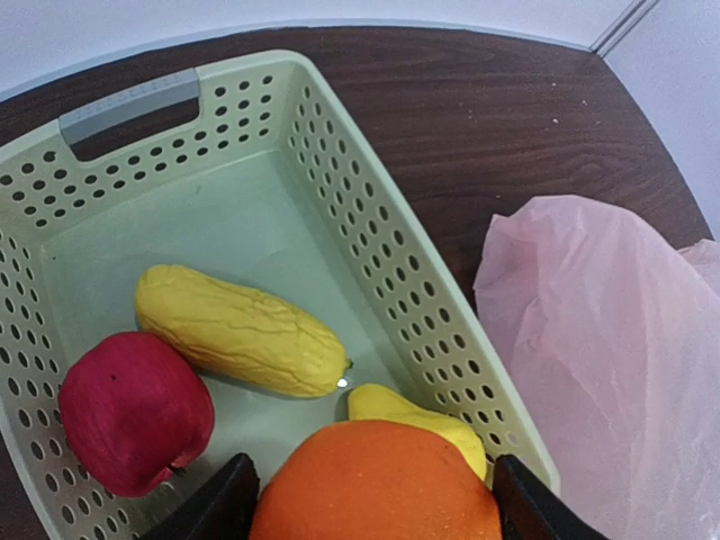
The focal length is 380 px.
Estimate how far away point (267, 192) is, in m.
0.247
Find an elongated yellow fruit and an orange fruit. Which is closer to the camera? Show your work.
Elongated yellow fruit: pixel (242, 331), depth ≈ 17.3 cm
Orange fruit: pixel (377, 485), depth ≈ 7.4 cm
Comparison: 7.4 < 17.3
Closer: orange fruit
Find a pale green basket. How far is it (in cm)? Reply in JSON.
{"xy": [339, 125], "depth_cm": 18.9}
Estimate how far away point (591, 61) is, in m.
0.519
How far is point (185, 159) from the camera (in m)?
0.217
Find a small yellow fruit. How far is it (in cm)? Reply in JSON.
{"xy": [422, 415], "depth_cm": 18.1}
